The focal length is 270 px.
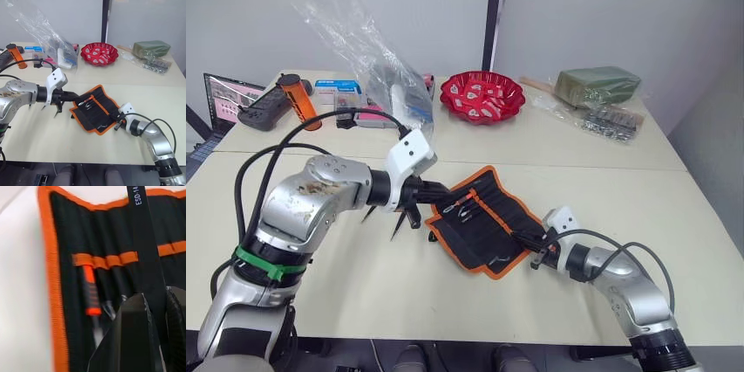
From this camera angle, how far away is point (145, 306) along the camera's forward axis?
0.254ft

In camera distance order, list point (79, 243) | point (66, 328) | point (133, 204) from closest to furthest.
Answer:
point (133, 204)
point (66, 328)
point (79, 243)

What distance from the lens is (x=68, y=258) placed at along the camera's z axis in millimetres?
203

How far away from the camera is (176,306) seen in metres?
0.076

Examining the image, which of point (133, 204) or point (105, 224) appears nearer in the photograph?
point (133, 204)

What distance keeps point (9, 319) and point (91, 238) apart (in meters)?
0.091

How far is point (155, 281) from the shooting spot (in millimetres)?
99

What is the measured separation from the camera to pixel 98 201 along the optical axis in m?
0.267

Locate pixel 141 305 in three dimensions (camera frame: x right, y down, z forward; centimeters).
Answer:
(1.4, 0.8, 8.0)

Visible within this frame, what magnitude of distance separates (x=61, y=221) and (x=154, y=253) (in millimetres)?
128

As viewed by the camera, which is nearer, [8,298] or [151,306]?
[151,306]

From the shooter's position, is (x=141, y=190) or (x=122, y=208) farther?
(x=122, y=208)

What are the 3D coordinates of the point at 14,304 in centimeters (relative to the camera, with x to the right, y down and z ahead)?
(-6.0, 1.9, 22.3)

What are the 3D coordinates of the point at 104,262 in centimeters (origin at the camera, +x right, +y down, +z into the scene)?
(1.0, -1.4, 22.4)

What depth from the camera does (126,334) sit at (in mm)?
67

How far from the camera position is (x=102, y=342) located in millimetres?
71

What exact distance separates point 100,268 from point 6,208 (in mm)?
126

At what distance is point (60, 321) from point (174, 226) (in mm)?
134

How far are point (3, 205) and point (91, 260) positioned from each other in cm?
12.5

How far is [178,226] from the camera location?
0.776ft

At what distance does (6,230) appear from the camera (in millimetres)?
265

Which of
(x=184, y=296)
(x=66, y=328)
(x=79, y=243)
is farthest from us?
(x=79, y=243)

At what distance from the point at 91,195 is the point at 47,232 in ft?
0.291
